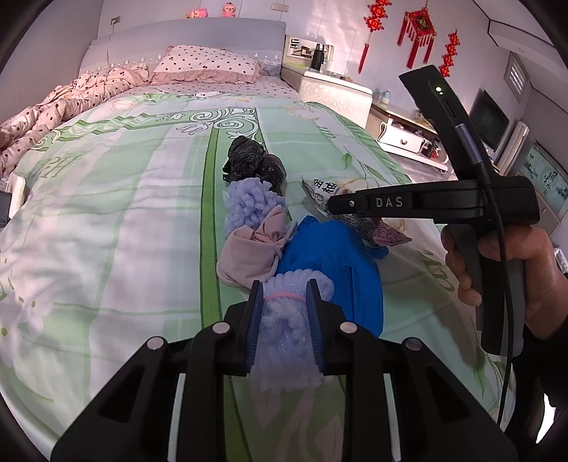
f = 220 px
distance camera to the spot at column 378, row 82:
1946 millimeters
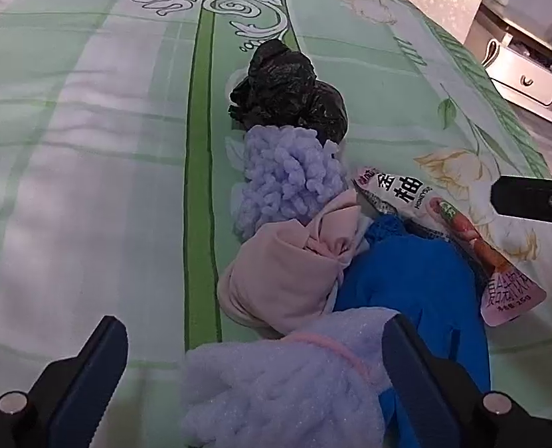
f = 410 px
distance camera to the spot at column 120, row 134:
236 millimeters
